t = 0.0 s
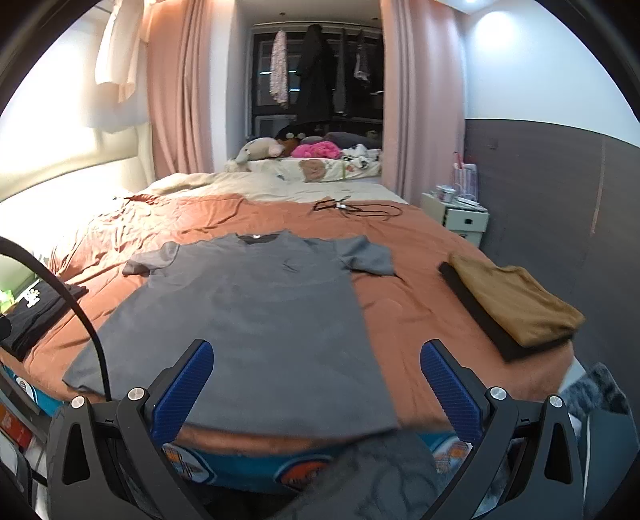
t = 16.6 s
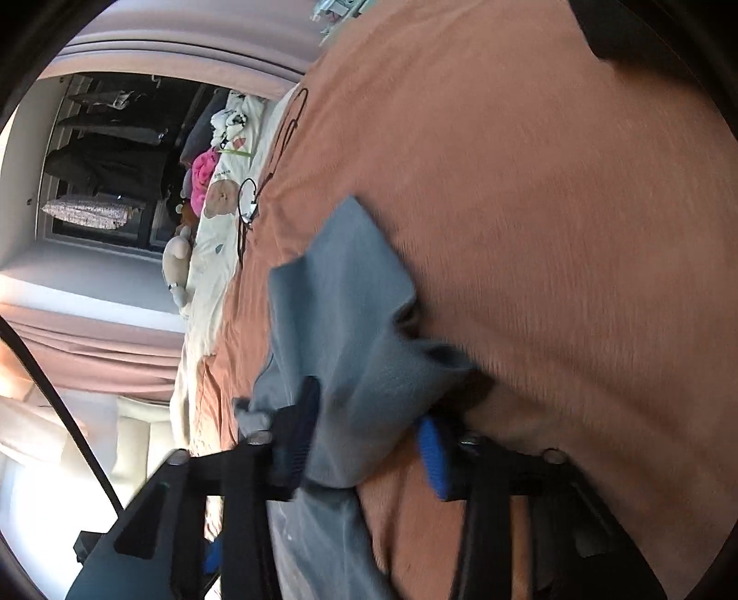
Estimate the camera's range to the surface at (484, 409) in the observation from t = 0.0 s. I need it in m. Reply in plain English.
The distance from the camera to the surface at (484, 409) in the observation from t = 0.0 s is 0.059 meters.
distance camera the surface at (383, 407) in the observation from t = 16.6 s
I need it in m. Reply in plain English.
Relative to the camera, the surface at (383, 407) in the observation from t = 16.6 s sits at a depth of 0.111 meters.
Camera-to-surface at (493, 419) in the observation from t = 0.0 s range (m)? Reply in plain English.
The surface at (493, 419) in the observation from t = 0.0 s appears at a camera distance of 0.053 meters.
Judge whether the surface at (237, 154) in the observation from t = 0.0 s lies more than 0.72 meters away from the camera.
Yes
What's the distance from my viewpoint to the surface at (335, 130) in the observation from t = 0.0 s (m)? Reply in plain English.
The surface at (335, 130) in the observation from t = 0.0 s has a depth from the camera of 1.892 meters.
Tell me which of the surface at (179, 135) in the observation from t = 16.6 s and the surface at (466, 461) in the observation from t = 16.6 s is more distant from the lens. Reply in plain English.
Between the surface at (179, 135) in the observation from t = 16.6 s and the surface at (466, 461) in the observation from t = 16.6 s, the greater distance from the camera belongs to the surface at (179, 135) in the observation from t = 16.6 s.
